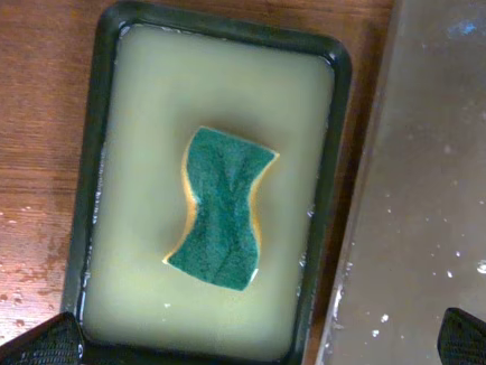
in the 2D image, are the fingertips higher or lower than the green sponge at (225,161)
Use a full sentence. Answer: The fingertips are lower in the 2D image.
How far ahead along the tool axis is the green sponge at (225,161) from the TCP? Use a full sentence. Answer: Ignoring sideways offset, the green sponge at (225,161) is ahead of the fingertips along the approach axis by 7.6in.
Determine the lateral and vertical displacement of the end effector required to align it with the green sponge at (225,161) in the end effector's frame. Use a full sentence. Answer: The sideways and vertical offset from the gripper's axis to the green sponge at (225,161) is 1.1in left and 0.9in down.
